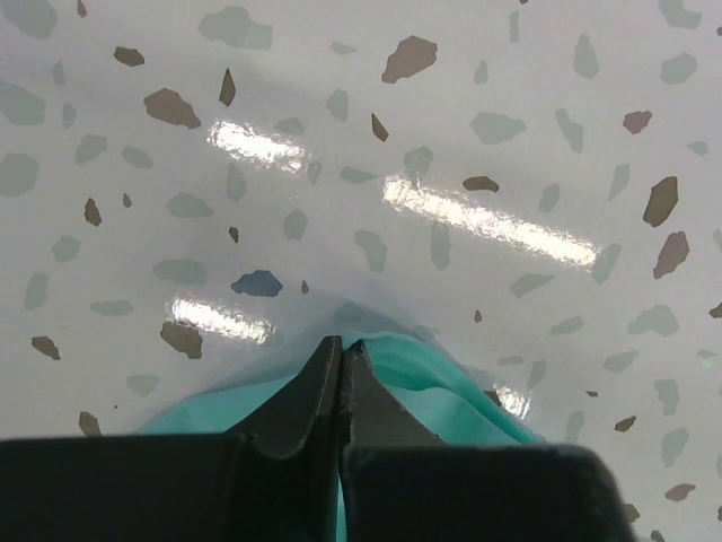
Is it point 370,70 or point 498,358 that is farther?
point 498,358

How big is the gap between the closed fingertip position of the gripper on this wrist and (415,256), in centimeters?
5.0

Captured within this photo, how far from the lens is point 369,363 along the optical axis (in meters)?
0.118

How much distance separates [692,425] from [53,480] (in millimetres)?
244

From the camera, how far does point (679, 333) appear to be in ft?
0.618

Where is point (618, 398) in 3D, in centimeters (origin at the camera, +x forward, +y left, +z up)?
(19.4, -11.1, -5.5)

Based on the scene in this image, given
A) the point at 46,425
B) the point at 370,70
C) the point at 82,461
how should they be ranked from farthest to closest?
the point at 46,425 > the point at 370,70 > the point at 82,461

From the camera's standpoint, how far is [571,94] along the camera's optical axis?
16.5 centimetres

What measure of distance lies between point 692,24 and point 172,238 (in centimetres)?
21.2

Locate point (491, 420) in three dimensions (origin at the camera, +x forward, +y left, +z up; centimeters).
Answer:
(18.8, -5.3, -6.3)

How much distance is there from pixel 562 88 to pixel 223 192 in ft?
0.441

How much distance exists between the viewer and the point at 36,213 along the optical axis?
0.166 meters

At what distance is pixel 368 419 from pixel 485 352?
0.116 meters

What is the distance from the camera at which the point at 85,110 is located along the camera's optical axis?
0.522ft

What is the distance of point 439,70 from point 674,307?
13.9 centimetres

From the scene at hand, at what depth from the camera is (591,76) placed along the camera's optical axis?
16.4cm

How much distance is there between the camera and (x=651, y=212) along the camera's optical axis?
0.176 metres

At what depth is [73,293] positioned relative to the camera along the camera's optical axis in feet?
0.569

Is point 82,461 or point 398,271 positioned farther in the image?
point 398,271

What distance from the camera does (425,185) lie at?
170 millimetres

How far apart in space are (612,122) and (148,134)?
176 mm

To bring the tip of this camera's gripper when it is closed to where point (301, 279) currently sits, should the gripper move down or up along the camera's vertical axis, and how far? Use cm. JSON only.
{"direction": "up", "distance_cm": 2.2}

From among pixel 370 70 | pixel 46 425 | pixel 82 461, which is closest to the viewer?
pixel 82 461

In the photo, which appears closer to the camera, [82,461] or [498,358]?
[82,461]

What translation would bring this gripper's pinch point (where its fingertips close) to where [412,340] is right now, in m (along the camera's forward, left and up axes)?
(0.034, -0.026, -0.003)

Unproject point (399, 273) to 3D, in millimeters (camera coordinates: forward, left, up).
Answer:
(177, -13, 0)

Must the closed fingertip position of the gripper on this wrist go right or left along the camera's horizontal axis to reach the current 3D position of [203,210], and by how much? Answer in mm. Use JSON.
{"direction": "left", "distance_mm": 55}
